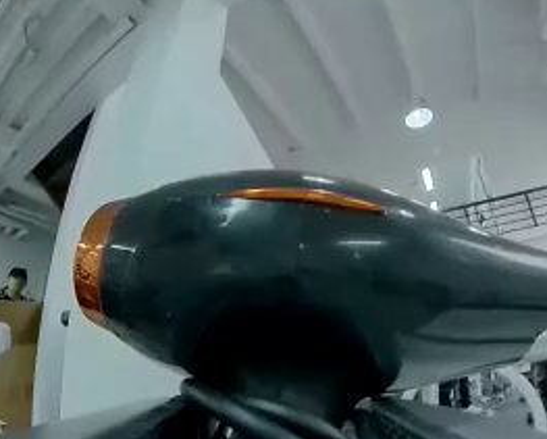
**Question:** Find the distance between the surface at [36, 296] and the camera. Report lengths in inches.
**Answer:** 129.7 inches

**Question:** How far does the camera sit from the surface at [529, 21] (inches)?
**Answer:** 152.3 inches

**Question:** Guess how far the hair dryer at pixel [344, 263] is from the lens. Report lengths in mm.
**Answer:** 92 millimetres

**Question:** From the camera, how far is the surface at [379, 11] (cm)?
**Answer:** 434.4 centimetres

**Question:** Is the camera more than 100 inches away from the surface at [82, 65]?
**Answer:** nope

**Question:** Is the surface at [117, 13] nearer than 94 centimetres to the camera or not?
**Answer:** nope

